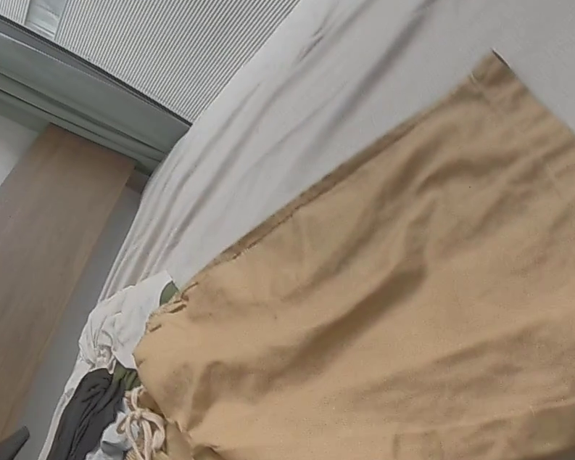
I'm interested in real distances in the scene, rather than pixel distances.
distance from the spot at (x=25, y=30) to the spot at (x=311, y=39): 1.133 m
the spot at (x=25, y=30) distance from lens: 1.071 m
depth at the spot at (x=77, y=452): 0.427 m
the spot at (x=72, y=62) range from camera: 1.142 m
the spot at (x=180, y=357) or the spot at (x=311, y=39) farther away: the spot at (x=311, y=39)
